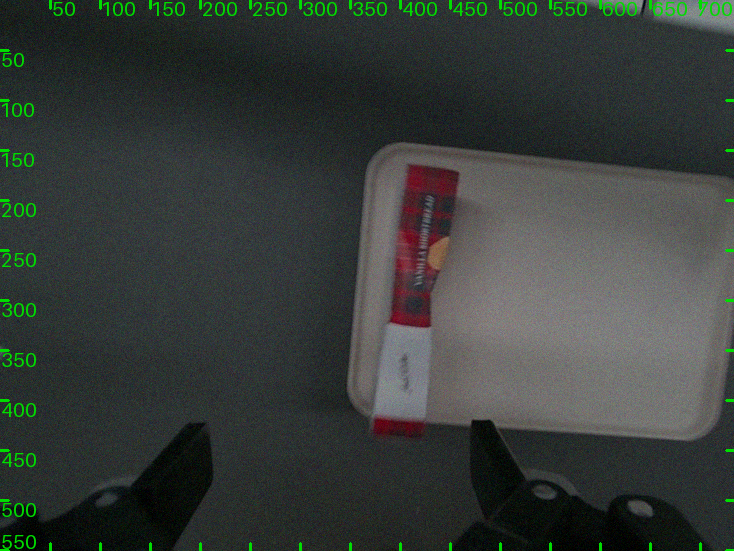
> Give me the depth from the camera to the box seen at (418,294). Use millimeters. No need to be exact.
333 millimeters
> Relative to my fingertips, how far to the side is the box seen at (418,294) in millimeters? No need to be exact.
49 millimeters to the right
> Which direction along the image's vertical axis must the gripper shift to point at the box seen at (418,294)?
up
